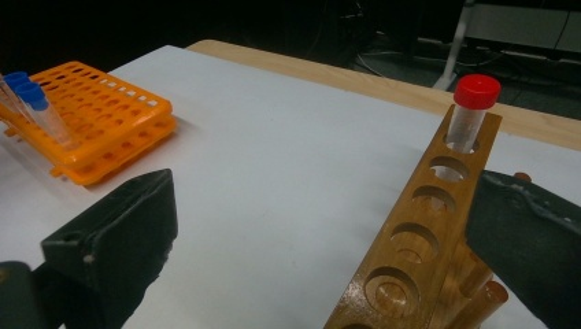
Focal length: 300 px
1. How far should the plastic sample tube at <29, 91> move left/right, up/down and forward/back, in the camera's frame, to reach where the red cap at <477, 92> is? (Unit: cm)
Right 31.0 centimetres, then down 2.0 centimetres, then back 7.9 centimetres.
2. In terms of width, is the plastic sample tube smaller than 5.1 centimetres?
Yes.
